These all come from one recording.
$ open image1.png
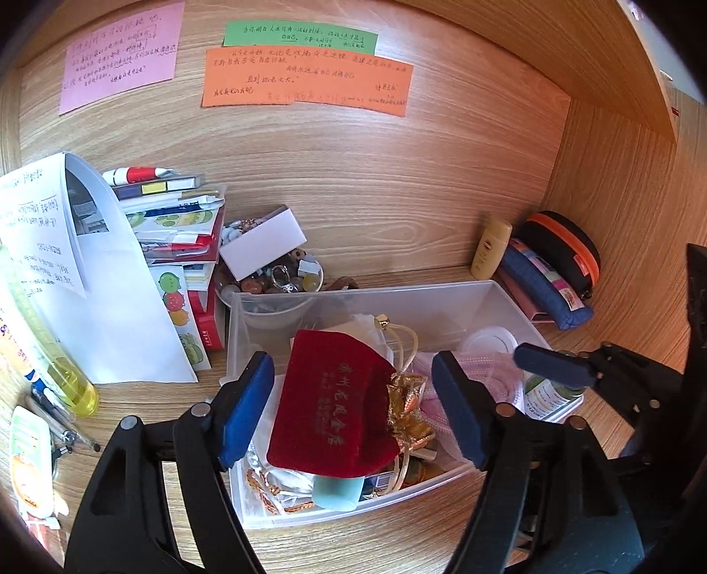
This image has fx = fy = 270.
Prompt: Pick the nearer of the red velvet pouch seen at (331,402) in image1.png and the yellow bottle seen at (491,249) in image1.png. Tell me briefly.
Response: The red velvet pouch is in front.

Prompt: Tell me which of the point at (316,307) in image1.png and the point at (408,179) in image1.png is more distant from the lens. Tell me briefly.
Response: The point at (408,179) in image1.png is the more distant one.

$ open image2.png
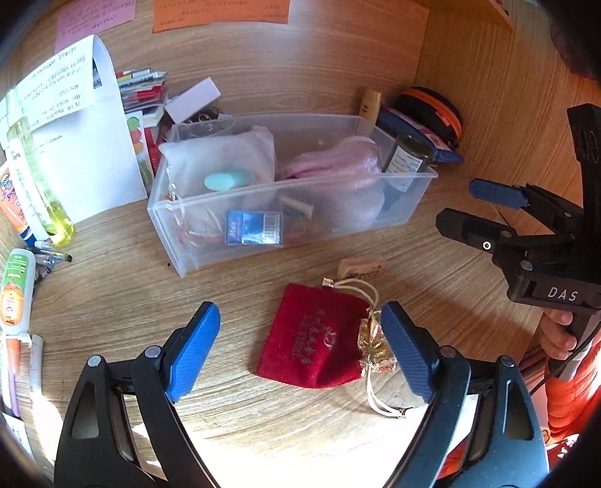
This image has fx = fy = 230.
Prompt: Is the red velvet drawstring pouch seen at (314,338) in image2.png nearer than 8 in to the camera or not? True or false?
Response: true

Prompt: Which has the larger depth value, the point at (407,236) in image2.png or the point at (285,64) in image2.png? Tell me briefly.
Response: My answer is the point at (285,64) in image2.png.

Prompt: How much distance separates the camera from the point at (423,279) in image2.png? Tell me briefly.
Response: It's 8.0 in away.

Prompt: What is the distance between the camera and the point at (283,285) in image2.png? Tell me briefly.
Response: Looks like 7.3 in.

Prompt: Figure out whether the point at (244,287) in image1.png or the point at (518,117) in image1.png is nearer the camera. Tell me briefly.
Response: The point at (244,287) in image1.png is nearer the lens.

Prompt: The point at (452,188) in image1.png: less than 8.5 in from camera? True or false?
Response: false

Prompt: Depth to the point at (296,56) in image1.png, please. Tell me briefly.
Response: Maybe 7.0 in.

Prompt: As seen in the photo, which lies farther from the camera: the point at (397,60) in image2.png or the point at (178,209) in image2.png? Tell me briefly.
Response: It would be the point at (397,60) in image2.png.

